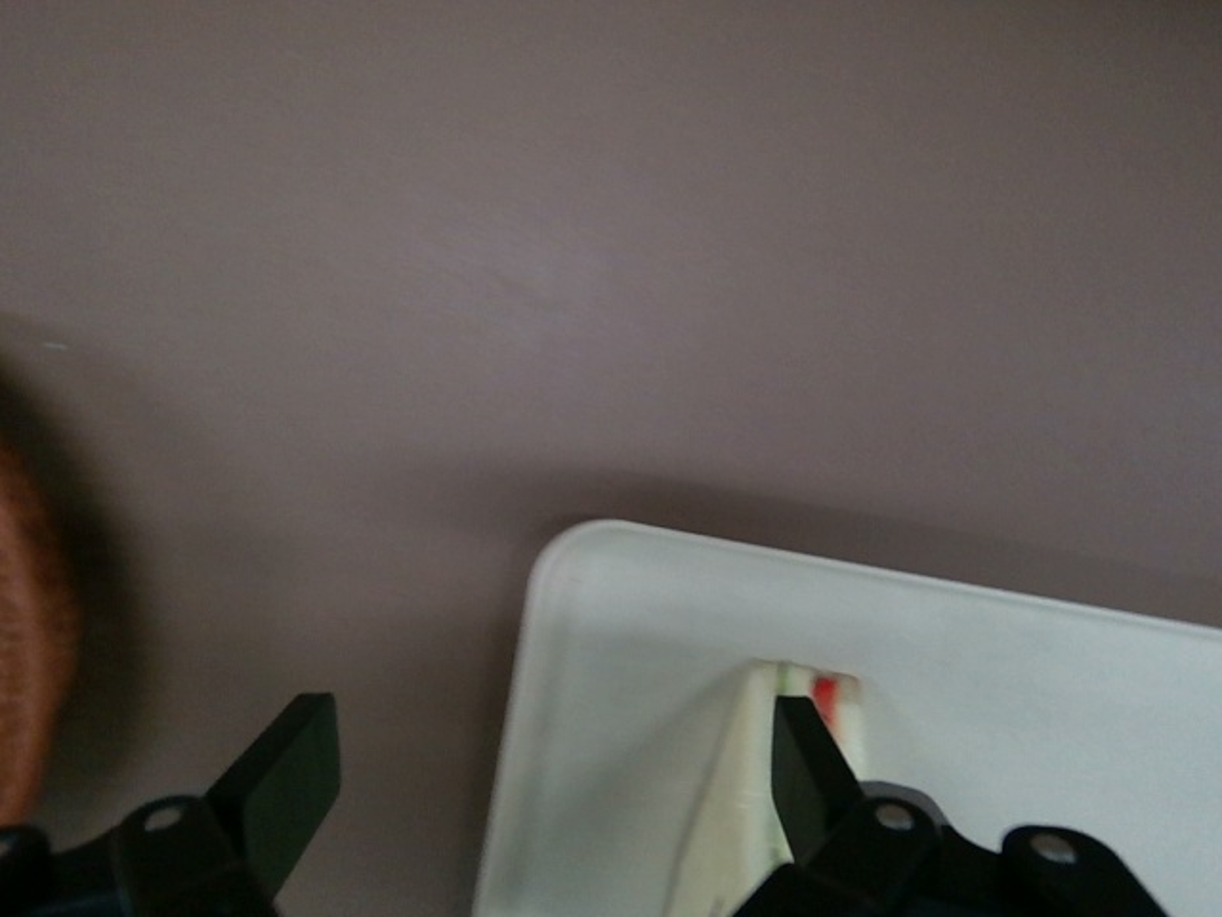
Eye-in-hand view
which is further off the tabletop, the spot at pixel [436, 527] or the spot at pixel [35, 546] spot at pixel [35, 546]
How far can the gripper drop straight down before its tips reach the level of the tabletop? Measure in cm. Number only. 16.5
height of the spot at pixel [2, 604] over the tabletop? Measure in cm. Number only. 5.4
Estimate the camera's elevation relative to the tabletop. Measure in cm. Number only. 32.2
